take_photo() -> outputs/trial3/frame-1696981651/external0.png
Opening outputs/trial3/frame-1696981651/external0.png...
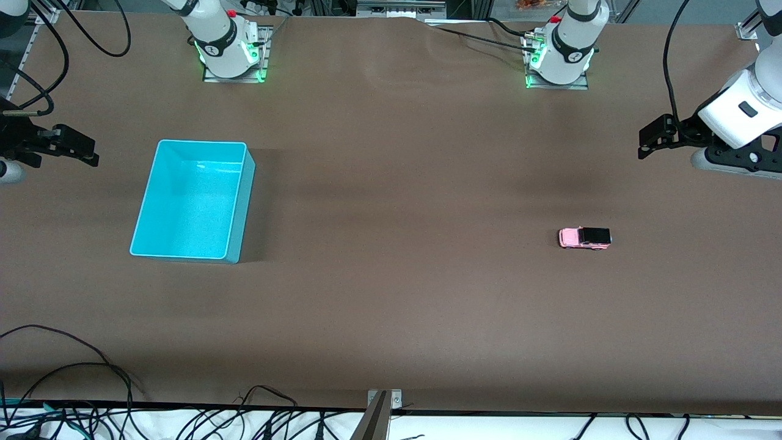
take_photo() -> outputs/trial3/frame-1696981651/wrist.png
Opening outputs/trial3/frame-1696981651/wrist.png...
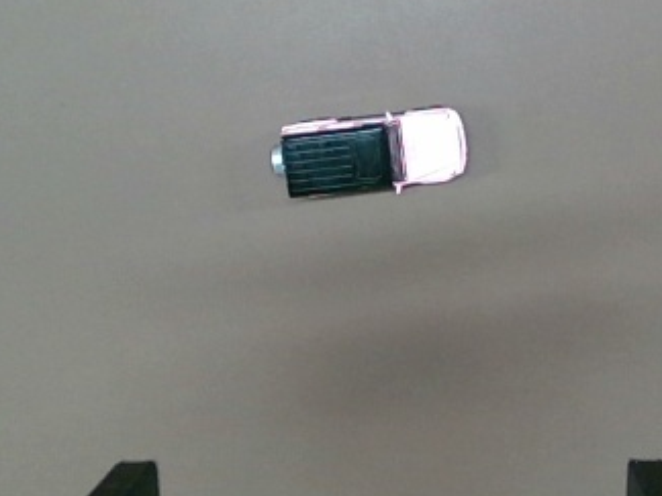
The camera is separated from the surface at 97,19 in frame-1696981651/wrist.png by 57.5 cm.
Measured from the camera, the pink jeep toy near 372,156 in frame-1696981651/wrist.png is 52.5 cm away.
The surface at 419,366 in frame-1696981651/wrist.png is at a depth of 60.4 cm.
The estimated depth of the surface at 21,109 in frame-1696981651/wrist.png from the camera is 59.7 cm.
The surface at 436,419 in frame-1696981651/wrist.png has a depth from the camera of 61.2 cm.
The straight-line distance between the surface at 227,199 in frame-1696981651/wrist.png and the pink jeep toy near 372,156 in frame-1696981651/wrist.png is 12.5 cm.
